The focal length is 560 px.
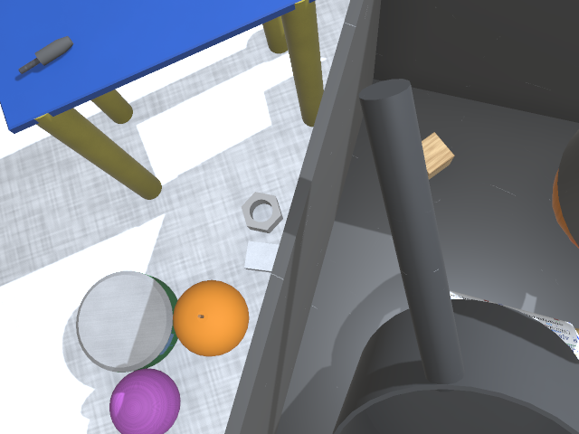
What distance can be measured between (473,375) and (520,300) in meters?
0.190

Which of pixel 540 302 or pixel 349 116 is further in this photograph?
pixel 540 302

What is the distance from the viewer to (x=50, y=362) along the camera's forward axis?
503 mm

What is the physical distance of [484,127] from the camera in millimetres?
505

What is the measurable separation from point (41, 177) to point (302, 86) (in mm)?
280

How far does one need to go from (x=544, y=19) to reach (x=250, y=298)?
0.316 meters

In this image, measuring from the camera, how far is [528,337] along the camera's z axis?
34.8 centimetres

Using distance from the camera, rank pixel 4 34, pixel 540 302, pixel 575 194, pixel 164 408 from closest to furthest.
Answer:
1. pixel 575 194
2. pixel 4 34
3. pixel 164 408
4. pixel 540 302

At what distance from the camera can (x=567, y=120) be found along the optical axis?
19.63 inches

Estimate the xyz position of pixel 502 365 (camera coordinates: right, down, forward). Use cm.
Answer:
(12.0, 8.4, 31.4)

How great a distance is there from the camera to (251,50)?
0.549 meters

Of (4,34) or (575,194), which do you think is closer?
(575,194)

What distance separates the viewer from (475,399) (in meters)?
0.406

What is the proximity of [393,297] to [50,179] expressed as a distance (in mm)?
345

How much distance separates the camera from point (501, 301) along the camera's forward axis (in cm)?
47.1

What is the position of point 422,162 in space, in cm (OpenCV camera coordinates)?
(5.7, -2.4, 24.1)

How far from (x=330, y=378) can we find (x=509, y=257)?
0.185 metres

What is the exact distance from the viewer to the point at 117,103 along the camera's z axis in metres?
0.513

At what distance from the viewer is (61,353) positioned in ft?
1.653

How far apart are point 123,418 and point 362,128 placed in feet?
1.050

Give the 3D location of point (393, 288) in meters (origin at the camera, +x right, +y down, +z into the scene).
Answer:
(0.091, 0.062, 0.483)

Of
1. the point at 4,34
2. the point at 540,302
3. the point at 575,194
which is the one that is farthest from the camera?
the point at 540,302
